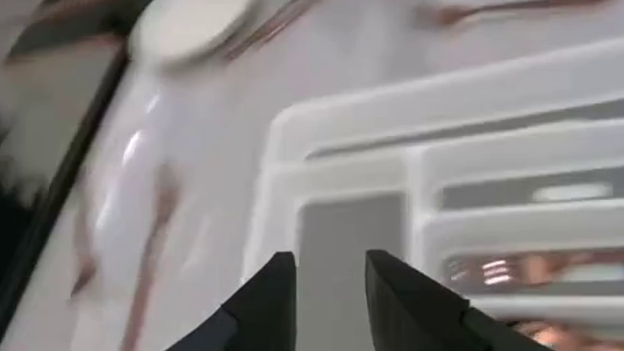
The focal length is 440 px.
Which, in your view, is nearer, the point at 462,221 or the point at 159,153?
the point at 462,221

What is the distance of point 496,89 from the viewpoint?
0.356m

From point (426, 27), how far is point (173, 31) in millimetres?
363

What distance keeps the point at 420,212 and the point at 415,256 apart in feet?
0.110

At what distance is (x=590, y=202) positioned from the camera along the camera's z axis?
1.011 feet

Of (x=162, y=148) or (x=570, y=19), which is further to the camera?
(x=162, y=148)

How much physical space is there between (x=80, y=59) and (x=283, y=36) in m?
2.398

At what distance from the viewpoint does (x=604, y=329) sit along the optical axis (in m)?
0.253

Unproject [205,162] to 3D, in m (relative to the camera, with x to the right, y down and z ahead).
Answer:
(-0.118, -0.014, 0.486)

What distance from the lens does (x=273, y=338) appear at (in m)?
0.069

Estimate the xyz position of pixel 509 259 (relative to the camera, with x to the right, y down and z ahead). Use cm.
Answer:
(13.7, 5.9, 30.9)

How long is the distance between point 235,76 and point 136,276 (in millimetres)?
267

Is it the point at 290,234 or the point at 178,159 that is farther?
the point at 178,159

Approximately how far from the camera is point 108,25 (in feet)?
2.328

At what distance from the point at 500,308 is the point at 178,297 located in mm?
273

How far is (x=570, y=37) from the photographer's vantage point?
0.403 metres

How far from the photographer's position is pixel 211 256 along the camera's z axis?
16.18 inches

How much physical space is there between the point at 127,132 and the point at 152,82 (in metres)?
0.088

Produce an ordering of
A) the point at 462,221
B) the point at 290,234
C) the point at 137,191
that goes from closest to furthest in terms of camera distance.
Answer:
the point at 462,221, the point at 290,234, the point at 137,191

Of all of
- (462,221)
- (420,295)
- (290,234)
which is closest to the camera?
(420,295)

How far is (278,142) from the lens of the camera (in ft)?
1.338

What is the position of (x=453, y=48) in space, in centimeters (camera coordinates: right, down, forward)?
(13.9, -12.5, 44.7)

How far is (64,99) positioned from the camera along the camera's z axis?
231.3 cm
